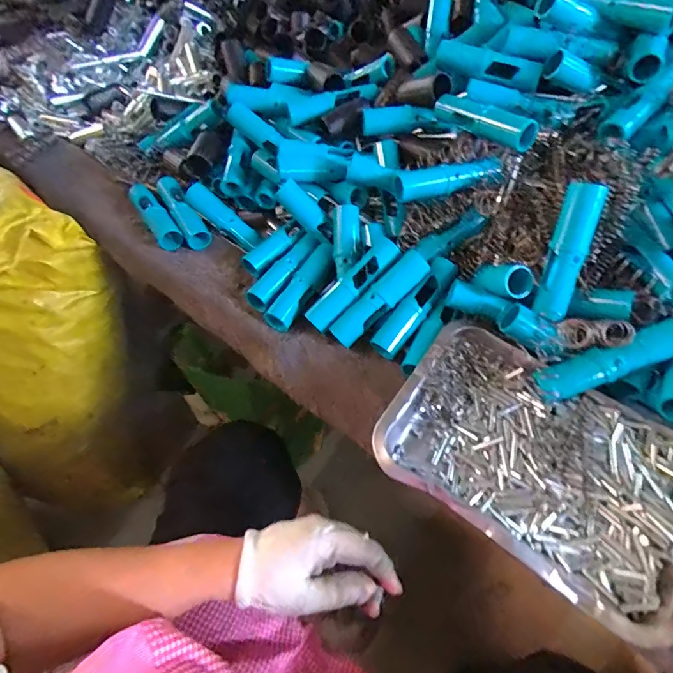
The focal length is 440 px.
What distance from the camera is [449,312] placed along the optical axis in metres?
0.466

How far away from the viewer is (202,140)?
59.7cm

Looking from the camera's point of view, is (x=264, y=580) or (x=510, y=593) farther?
(x=510, y=593)

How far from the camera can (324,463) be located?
39.63 inches

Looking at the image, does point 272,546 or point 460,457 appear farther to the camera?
point 460,457

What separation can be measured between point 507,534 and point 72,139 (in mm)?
809

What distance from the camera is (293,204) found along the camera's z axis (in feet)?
1.674

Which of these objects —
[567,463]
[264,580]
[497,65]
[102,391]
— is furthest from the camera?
[102,391]

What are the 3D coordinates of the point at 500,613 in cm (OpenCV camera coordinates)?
(34.5, 58.4, 92.1)

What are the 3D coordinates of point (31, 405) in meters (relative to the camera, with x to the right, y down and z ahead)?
(-0.496, 0.112, 0.712)

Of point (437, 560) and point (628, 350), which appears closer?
point (628, 350)

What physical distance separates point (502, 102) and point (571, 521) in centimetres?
45.3

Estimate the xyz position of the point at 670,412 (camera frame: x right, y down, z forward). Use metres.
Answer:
(0.272, 0.062, 0.356)

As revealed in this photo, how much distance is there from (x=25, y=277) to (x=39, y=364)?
0.163 meters

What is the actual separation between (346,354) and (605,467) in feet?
0.826

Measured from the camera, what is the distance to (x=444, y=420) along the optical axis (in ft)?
1.340

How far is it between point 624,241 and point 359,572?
381 mm

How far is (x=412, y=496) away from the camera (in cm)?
102.9

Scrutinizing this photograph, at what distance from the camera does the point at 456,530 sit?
995 mm

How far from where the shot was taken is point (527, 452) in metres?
0.380

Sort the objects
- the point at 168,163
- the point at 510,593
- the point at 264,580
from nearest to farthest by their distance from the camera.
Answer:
the point at 264,580 → the point at 168,163 → the point at 510,593

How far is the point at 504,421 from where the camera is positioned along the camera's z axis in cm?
39.8

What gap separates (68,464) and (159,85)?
0.714m
